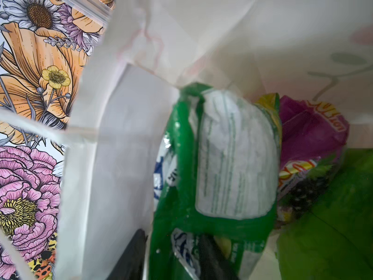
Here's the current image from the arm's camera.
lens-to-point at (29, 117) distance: 38.7 cm
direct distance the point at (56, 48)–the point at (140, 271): 58.5 cm
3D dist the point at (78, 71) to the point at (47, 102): 12.7 cm
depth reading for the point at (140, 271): 7.2 cm
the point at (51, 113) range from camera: 42.2 cm
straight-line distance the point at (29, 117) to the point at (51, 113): 4.9 cm
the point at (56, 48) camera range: 42.6 cm
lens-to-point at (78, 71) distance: 46.9 cm
